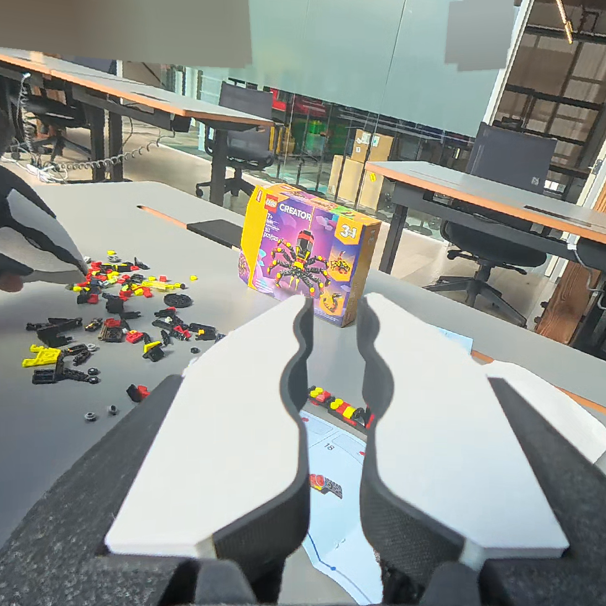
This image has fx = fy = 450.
### Depth of the surface at (152, 98) from the viewer? Tell me briefly.
About 270.5 centimeters from the camera.

### Check: the surface at (187, 338) nearer than 31 centimeters to camera? (Y/N)
N.

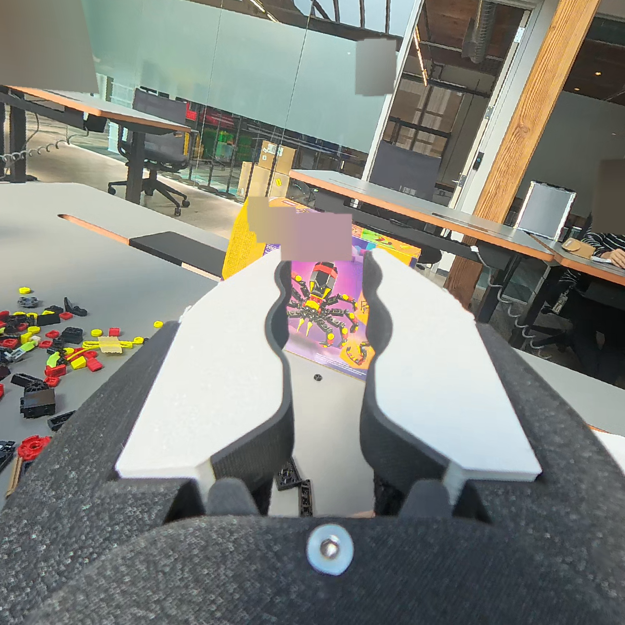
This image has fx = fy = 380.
### Depth of the surface at (579, 344) from the viewer? Tell me briefly.
About 211.8 centimeters from the camera.

### Check: the surface at (54, 523) nearer than 9 centimeters to camera? (Y/N)
Y.

